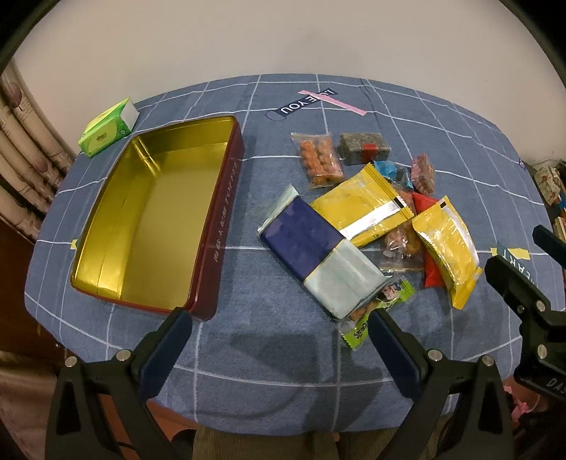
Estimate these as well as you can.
Question: i need the depth for the point at (343, 347)
Give it in cm.
Answer: roughly 16.5 centimeters

Question: i need the depth for the point at (384, 336)
Give it in cm.
Answer: roughly 8.4 centimeters

Question: i need the depth for the point at (351, 409)
Give it in cm.
Answer: roughly 13.8 centimeters

